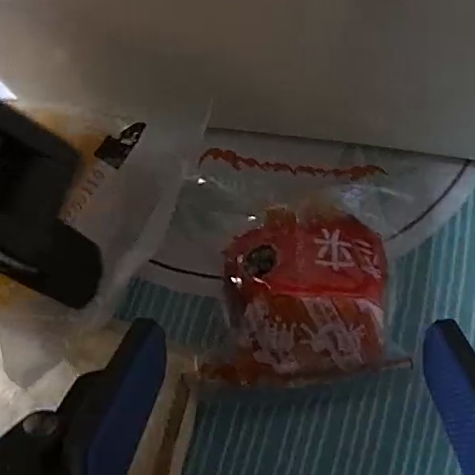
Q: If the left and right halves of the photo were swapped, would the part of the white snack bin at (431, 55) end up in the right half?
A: no
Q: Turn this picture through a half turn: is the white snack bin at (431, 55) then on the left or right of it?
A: left
